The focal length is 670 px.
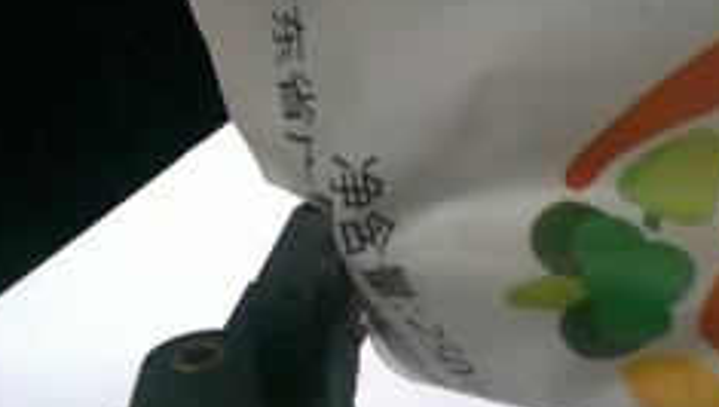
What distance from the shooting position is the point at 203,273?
0.380 metres

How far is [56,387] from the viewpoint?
0.327 m

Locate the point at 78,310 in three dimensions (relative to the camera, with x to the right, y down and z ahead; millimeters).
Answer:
(-152, 59, 380)

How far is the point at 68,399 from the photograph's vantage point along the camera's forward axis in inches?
12.48

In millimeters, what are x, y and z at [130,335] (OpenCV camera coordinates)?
(-114, 66, 348)

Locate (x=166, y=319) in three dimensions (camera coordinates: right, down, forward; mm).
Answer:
(-96, 59, 350)

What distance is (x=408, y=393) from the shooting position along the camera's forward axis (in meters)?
0.261

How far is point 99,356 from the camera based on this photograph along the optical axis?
338mm

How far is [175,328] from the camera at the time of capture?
0.342 m

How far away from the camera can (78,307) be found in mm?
385

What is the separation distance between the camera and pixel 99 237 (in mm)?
453

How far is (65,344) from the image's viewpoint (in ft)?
1.170
